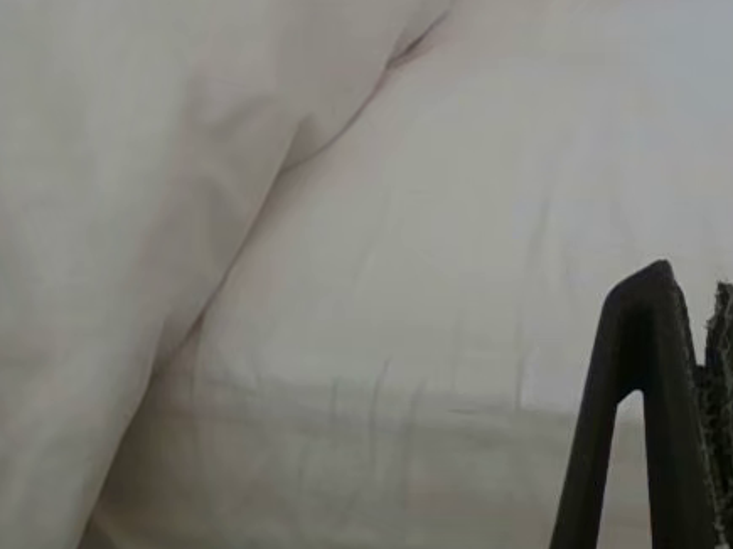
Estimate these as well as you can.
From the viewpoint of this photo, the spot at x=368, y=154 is 0.417 m away.
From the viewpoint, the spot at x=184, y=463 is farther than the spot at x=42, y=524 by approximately 0.055 m.
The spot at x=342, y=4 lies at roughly 0.432 m from the camera.
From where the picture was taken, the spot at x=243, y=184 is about 0.387 m away.
